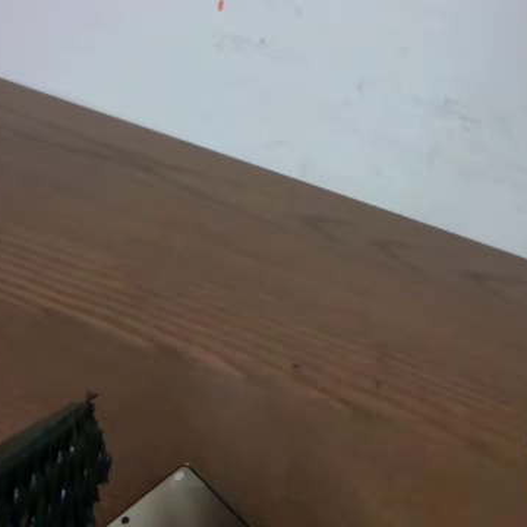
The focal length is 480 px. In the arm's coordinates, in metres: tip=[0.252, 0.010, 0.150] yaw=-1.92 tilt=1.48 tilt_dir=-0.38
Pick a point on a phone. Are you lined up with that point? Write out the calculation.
Phone: at (180, 504)
Where the gripper would land, going straight down: below the image
Offset right in the image ≈ -0.027 m
Offset up in the image ≈ 0.073 m
Image right, in the arm's axes = (cos(yaw), sin(yaw)) = (cos(-1.92), sin(-1.92)) = (-0.342, -0.940)
Image up, in the arm's axes = (-sin(yaw), cos(yaw)) = (0.940, -0.342)
Move = offset right * image right + offset up * image up = -0.027 * (-0.342, -0.940) + 0.073 * (0.940, -0.342) = (0.078, 0.000) m
New position = tip + move = (0.252, 0.010) + (0.078, 0.000) = (0.330, 0.010) m
Length of the move = sqrt(0.078^2 + 0.000^2) = 0.078 m
Lined up (within 0.02 m)? 0.078 >= 0.02, so no
